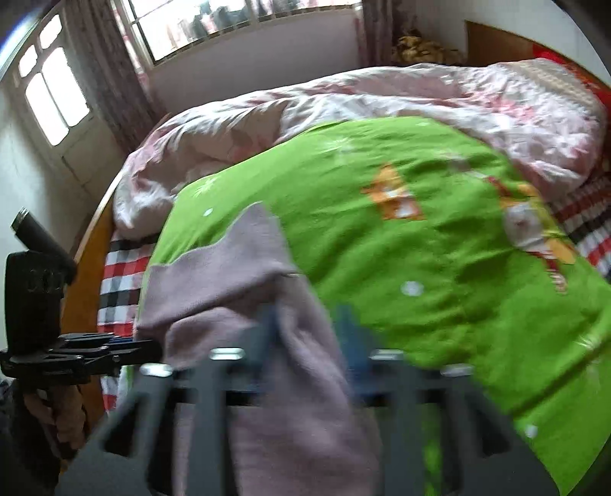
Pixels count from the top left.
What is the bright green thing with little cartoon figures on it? A piece of bedding or fabric
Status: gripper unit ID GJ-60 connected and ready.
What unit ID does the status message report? GJ-60
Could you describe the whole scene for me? This is a bedroom with a bed covered in several layers of colourful fabric, beside curtained windows. A blurry dark gripper is in the foreground over a mauve cloth, and a hand on the left holds another black gripping device.
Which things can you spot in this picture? Bed, green and floral bedding, mauve cloth, plaid sheet, curtains, windows, grippers, a hand
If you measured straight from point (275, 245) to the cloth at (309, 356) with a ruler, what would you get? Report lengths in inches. Around 3.2 in, point to point.
